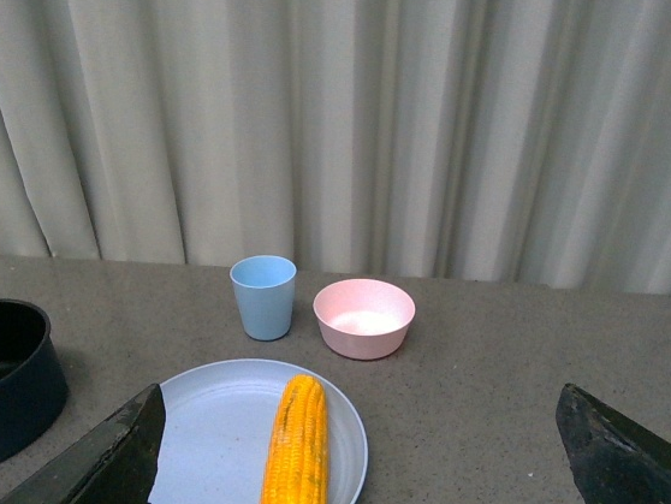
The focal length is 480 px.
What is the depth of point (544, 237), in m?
0.70
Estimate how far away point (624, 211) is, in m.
0.66
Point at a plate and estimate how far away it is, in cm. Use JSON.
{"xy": [209, 440], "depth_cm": 43.6}
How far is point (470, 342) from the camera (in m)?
0.57
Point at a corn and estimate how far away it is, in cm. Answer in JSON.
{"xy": [297, 458], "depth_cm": 36.7}
